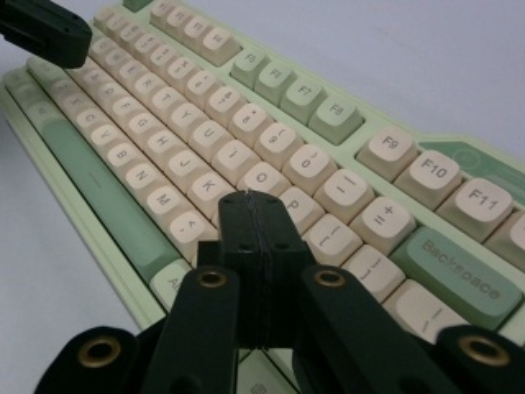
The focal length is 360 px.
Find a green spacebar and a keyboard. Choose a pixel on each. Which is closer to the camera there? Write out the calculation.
Green spacebar: at (148, 248), depth ≈ 15.0 cm
Keyboard: at (191, 119), depth ≈ 18.2 cm
Comparison: 15.0 < 18.2
Closer to the camera: green spacebar
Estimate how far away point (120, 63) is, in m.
0.220
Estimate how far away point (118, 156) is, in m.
0.178
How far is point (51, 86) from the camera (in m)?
0.222
